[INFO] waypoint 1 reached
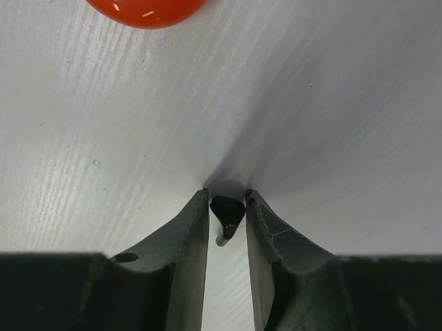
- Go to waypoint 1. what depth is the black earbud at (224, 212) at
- 0.145 metres
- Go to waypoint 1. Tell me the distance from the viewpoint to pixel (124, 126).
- 0.136 metres
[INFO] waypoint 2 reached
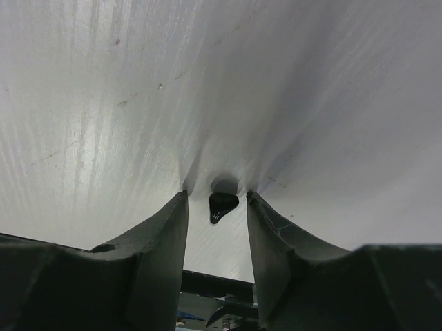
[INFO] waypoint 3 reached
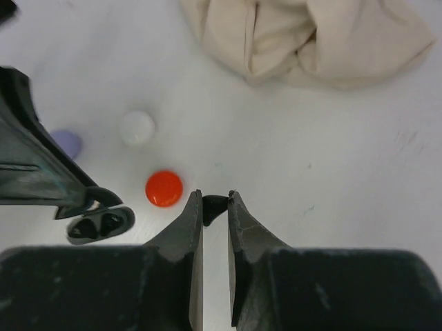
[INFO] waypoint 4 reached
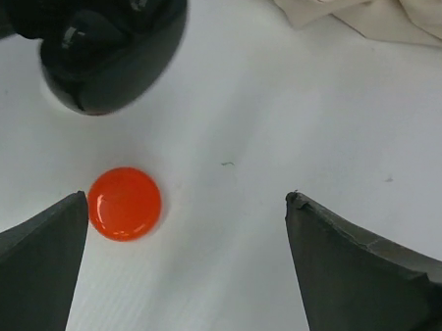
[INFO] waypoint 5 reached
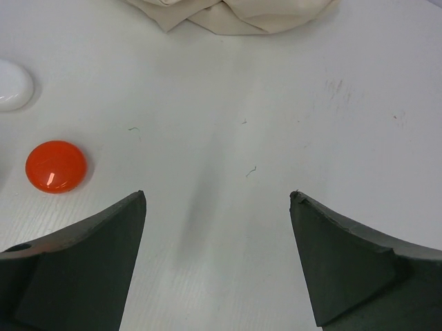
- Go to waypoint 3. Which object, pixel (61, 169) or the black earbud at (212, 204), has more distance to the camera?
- pixel (61, 169)
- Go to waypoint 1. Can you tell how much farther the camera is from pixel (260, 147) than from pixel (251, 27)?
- 0.026 metres
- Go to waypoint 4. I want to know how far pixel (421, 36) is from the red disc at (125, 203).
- 0.260 metres
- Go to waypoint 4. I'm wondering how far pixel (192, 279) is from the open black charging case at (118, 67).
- 0.192 metres
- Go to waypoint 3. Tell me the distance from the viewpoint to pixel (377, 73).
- 0.333 metres
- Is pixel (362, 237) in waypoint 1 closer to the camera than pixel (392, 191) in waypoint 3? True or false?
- true
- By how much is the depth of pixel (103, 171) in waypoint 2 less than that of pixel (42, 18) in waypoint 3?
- 0.276 metres
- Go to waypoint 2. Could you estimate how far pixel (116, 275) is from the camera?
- 0.048 metres
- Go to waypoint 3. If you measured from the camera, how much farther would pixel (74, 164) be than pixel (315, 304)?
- 0.167 metres
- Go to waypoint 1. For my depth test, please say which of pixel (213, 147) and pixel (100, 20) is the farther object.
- pixel (213, 147)
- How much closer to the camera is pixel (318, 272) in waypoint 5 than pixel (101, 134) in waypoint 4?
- 0.158 metres
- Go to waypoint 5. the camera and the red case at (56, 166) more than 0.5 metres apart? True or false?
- false
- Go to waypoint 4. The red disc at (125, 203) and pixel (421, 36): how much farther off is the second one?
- 0.067 metres
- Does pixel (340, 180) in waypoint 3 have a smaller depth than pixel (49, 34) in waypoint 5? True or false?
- false
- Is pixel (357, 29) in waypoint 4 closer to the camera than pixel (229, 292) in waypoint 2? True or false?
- false
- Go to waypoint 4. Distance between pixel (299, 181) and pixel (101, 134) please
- 0.147 metres
